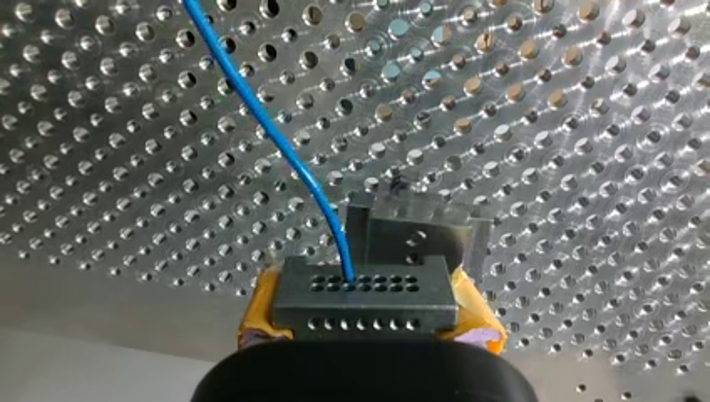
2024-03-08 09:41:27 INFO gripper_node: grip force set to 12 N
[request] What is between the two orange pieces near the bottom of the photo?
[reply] A dark grey block with holes
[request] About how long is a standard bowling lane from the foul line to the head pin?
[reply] It is about 18.3 metres, or 60 feet, long.
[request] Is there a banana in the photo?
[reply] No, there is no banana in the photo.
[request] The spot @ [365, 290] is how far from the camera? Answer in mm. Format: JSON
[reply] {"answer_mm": 112}
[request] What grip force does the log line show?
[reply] 12 N
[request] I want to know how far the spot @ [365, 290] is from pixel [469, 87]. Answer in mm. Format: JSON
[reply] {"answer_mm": 161}
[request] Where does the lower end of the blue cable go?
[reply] Into a hole in the grey block
